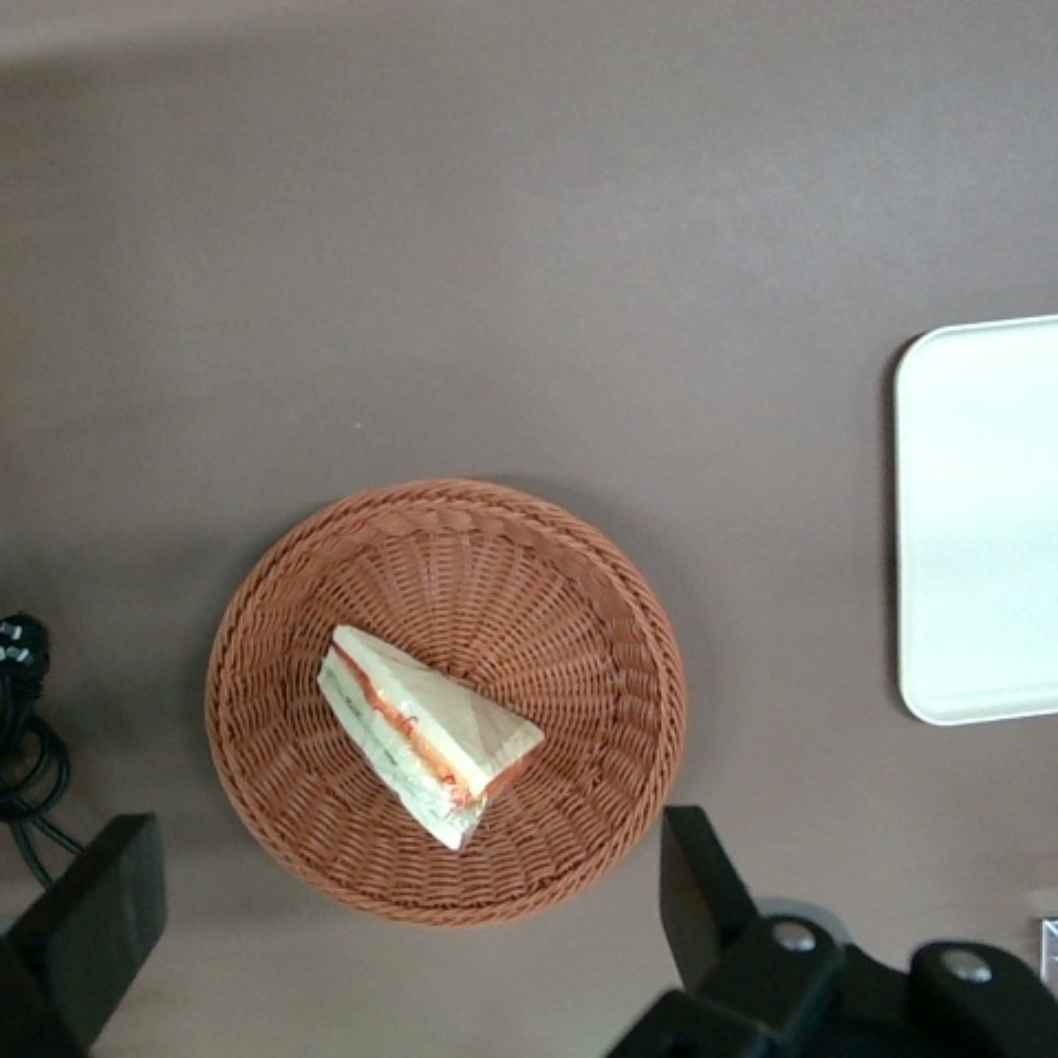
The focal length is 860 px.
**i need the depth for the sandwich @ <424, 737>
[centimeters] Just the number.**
47.6

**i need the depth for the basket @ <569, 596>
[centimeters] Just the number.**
54.6

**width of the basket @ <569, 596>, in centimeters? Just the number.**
29.0

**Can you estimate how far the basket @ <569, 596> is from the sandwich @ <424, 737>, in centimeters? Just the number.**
13.3

